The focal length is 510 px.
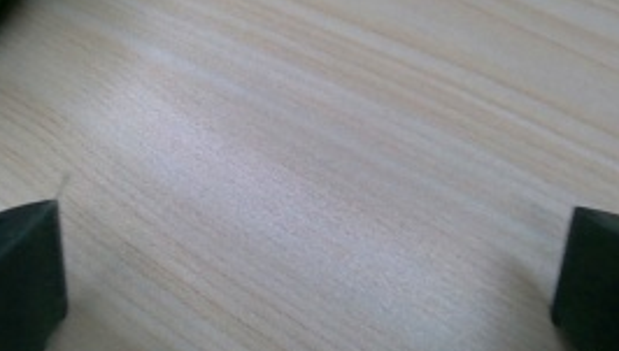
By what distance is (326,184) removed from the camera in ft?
0.363

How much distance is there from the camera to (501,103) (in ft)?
0.408

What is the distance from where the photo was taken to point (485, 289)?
0.338 feet

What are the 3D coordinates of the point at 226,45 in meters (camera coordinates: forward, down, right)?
(0.126, -0.033, -0.021)

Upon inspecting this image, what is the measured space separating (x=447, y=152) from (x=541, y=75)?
34 millimetres

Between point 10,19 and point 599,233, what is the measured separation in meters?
0.137

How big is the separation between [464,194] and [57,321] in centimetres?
8.6

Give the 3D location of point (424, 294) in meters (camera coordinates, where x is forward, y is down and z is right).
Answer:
(0.102, 0.023, 0.022)

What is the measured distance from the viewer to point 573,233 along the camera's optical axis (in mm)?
84

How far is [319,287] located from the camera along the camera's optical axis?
0.329ft

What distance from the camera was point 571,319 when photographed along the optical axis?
0.297ft

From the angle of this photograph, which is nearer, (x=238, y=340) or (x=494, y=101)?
(x=238, y=340)

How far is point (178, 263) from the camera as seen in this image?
0.099 m

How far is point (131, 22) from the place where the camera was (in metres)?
0.127

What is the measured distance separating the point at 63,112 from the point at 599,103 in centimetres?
12.6

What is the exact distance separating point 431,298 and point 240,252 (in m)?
0.039

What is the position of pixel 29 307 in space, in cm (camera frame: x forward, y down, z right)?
(6.7, 1.9, -3.9)

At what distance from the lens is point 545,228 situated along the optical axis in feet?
0.362

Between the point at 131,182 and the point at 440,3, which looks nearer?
the point at 131,182

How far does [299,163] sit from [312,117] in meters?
0.013
